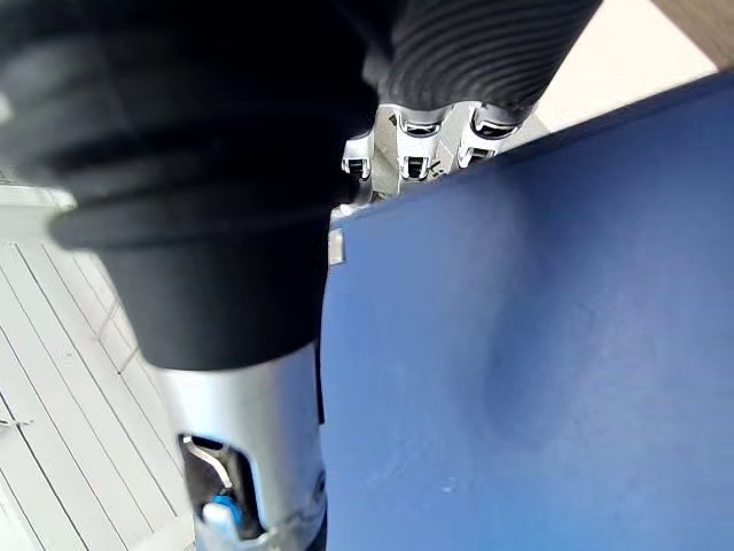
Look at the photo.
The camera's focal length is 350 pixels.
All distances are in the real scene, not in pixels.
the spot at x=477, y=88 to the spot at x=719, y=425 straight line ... 10.6 centimetres
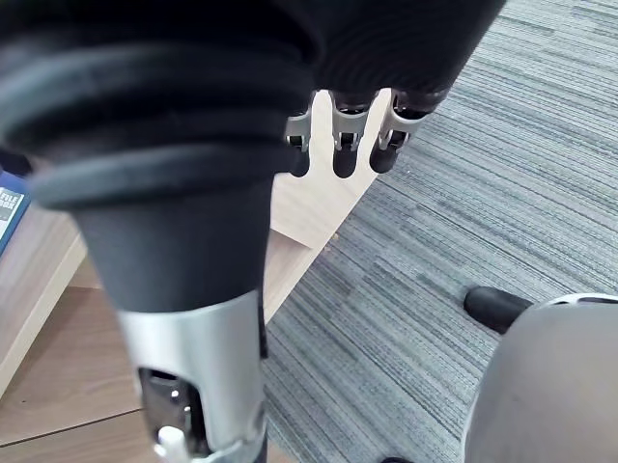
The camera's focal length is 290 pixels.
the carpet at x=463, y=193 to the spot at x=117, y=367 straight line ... 72.3 centimetres
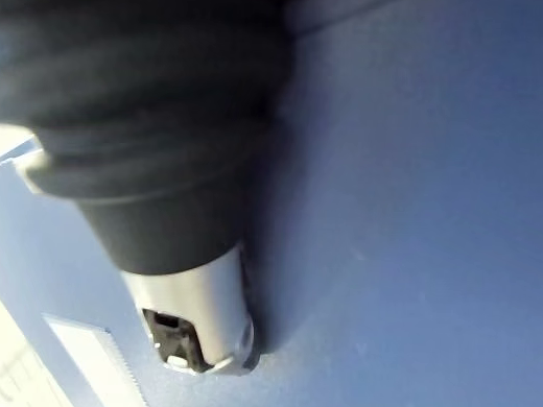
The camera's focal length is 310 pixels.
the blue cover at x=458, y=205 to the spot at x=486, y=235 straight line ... 0.9 centimetres
